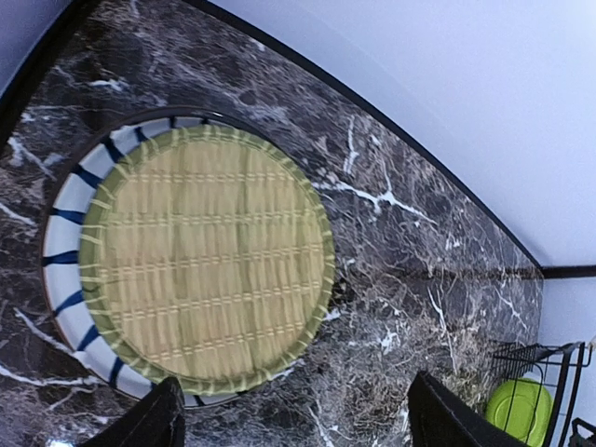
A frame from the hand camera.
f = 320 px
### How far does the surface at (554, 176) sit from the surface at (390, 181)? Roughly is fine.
30 cm

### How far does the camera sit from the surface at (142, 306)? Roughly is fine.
17 cm

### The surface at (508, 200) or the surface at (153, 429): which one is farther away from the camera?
the surface at (508, 200)

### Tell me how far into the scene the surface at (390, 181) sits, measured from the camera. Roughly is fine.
35 cm

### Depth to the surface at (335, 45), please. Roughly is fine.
30 cm

